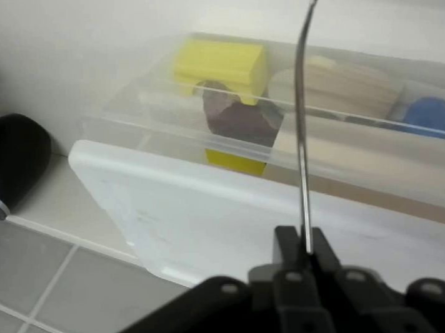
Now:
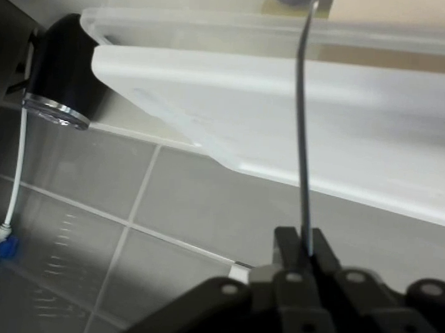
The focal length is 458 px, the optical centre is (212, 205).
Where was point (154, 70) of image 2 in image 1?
[130, 166]
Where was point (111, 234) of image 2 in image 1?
[6, 330]
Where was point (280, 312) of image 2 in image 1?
on the gripper
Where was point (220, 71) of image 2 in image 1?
[189, 174]
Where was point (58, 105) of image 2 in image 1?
out of view
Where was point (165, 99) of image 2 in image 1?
[125, 193]
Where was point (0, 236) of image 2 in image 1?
out of view
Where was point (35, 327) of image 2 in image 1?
out of view
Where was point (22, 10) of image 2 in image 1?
out of view
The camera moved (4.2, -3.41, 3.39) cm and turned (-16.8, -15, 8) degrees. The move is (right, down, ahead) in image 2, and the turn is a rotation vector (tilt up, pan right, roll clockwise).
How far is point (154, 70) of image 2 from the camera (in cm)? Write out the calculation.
Same point in image 1: (130, 166)
Lens distortion: small
Without the rotation = (130, 166) rotated by (16.8, 15, -8) degrees = (235, 29)
Parallax in x = 235 − 154 = 81 px
Pixels from centre = 235 − 212 = 23 px
Depth = (focal length × move right − pixels from centre × move ahead) ÷ parallax = (458 × 4.2 − 23 × 3.39) ÷ 81 = (1923.6 − 77.97) ÷ 81 = 1845.63 ÷ 81 = 22.8 cm
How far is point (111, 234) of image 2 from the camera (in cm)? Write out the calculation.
Same point in image 1: (6, 330)
Lens distortion: small
Without the rotation = (6, 330) rotated by (16.8, 15, -8) degrees = (151, 205)
Parallax in x = 151 − 111 = 40 px
Pixels from centre = 151 − 212 = -61 px
Depth = (focal length × move right − pixels from centre × move ahead) ÷ parallax = (458 × 4.2 − (-61) × 3.39) ÷ 40 = (1923.6 − (-206.79)) ÷ 40 = 2130.39 ÷ 40 = 53.3 cm
